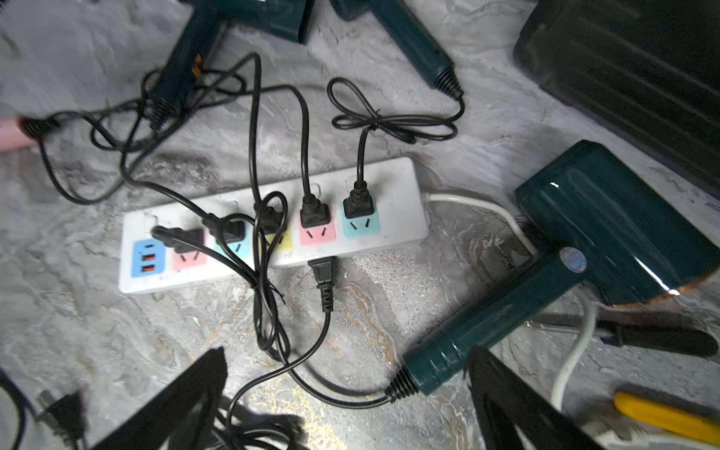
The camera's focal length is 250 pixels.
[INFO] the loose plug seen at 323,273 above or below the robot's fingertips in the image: above
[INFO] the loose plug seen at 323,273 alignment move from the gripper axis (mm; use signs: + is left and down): 30, 58
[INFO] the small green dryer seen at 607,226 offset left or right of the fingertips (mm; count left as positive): -185
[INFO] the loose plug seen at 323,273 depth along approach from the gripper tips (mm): 128
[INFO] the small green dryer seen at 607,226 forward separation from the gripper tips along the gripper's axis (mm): 103
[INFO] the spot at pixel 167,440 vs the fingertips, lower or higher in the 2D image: lower
